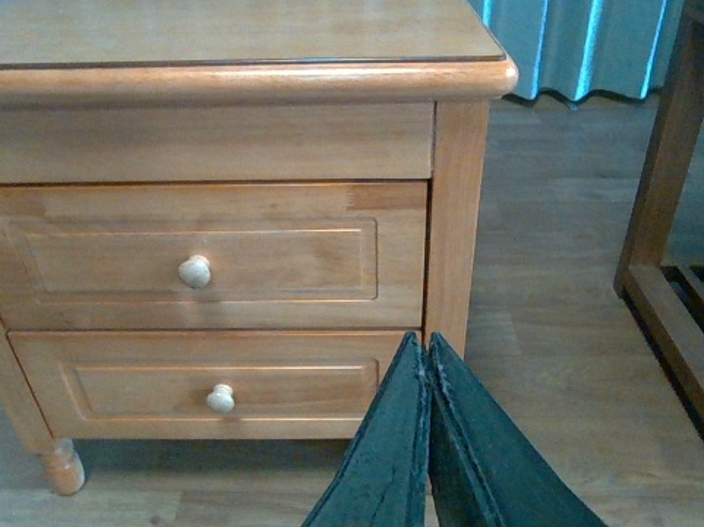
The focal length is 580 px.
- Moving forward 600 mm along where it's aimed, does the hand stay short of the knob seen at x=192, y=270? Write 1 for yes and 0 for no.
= 0
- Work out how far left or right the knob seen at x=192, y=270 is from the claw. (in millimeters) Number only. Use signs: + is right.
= -141
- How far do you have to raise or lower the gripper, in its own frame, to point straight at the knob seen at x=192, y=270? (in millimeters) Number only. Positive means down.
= 195
